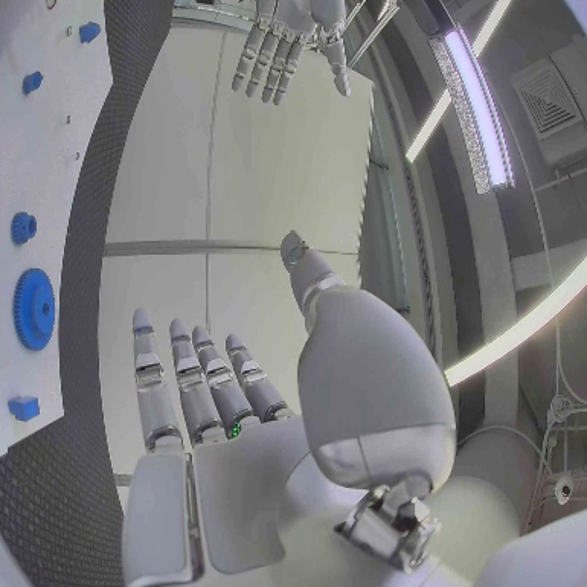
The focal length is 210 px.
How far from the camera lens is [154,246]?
2.033 feet

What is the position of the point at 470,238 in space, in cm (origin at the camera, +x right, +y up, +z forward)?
(171.5, 43.8, 154.5)

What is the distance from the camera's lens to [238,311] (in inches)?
28.00

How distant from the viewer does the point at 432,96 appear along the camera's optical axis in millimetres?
1618

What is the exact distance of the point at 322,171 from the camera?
845 millimetres

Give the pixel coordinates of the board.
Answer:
[52,174]

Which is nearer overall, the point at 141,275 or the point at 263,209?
the point at 141,275

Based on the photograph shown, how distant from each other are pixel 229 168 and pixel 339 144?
20.60 inches

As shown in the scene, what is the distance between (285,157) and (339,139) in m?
0.303

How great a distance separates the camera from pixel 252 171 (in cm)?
73.9

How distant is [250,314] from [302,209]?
39.3 centimetres

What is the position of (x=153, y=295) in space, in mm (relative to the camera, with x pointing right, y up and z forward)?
(-474, -3, 609)

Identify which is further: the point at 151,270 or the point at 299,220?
the point at 299,220

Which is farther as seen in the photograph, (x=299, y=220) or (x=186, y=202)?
(x=299, y=220)

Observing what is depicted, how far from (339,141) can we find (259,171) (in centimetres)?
42.4

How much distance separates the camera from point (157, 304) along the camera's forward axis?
614 mm

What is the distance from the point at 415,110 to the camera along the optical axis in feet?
6.043

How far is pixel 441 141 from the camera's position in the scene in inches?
66.99
